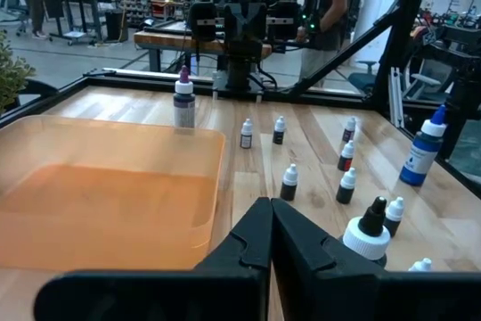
Suppose you list the objects from nearest to farthest relative to the camera. Is the bottle seen at (427,144) listed later than the white cap seen at (369,245)?
=> yes
Which direction should the white cap seen at (369,245) be pushed, away from the camera or toward the camera, so it ends up the same distance from the lens as the bottle seen at (427,144)?
=> away from the camera
